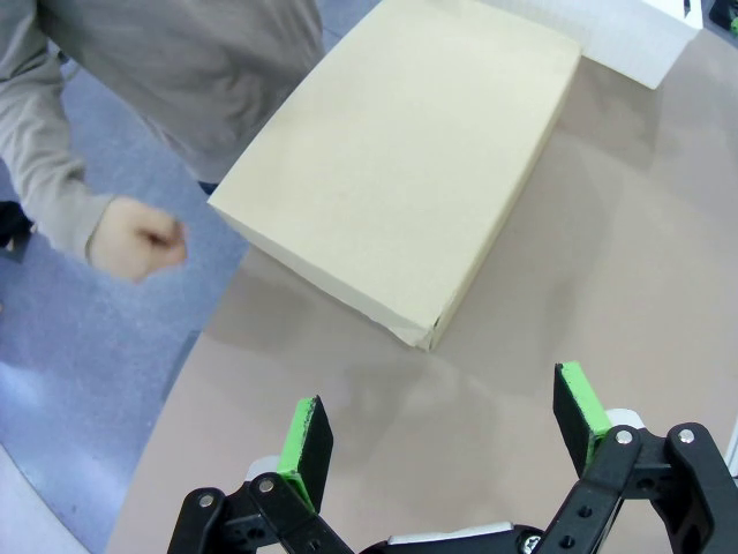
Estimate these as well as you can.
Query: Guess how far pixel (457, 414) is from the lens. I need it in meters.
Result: The depth is 0.381m.
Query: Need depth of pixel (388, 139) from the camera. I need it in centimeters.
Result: 33.0cm.
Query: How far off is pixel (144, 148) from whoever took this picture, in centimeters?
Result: 166.5cm or so.
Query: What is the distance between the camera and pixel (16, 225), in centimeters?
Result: Close to 160.2cm.
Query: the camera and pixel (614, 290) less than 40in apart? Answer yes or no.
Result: yes
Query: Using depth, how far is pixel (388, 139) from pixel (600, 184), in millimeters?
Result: 270mm or so.
